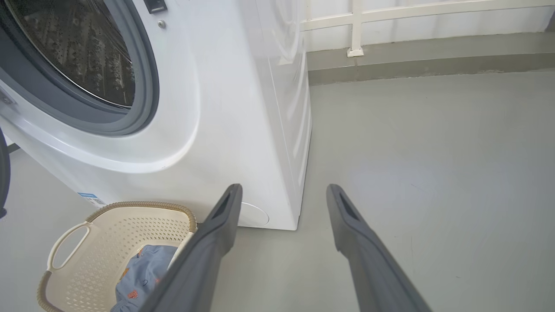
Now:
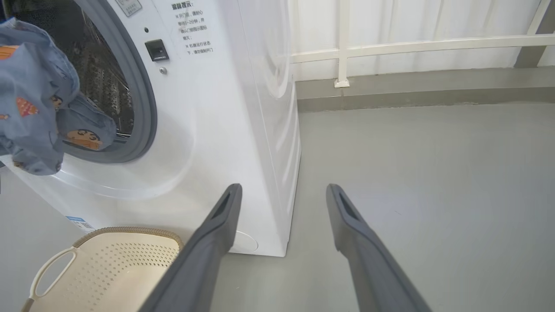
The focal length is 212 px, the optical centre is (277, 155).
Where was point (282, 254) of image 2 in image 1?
[294, 227]
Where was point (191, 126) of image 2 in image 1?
[195, 90]
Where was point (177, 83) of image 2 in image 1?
[176, 41]
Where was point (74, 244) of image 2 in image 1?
[87, 219]
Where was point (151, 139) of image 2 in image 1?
[154, 109]
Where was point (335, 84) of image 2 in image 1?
[348, 53]
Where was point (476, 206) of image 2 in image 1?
[499, 180]
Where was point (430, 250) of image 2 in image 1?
[448, 224]
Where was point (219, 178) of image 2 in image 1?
[227, 148]
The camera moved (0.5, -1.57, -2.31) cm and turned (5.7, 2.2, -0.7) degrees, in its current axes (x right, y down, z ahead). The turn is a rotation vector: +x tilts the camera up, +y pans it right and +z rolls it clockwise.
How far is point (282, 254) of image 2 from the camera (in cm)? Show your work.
Match in image 1: (294, 227)
Lens distortion: small
Corrected for the turn = (294, 227) rotated by (-5.7, -2.2, 0.7) degrees = (285, 251)
Disparity in x = 285 − 282 = 3 px, too small to triangulate
Depth by eye ≈ 47.0 cm
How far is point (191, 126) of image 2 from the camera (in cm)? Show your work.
Match in image 1: (195, 90)
Lens distortion: small
Corrected for the turn = (195, 90) rotated by (-5.7, -2.2, 0.7) degrees = (188, 111)
Disparity in y = 111 − 126 = -15 px
Pixels from centre = 111 − 155 = -44 px
Depth = (focal length × move down − pixels from centre × move ahead) ÷ disparity = (212 × (-1.57) − (-44) × (-2.31)) ÷ (-15) = (-332.84 − 101.64) ÷ (-15) = -434.48 ÷ (-15) = 29.0 cm
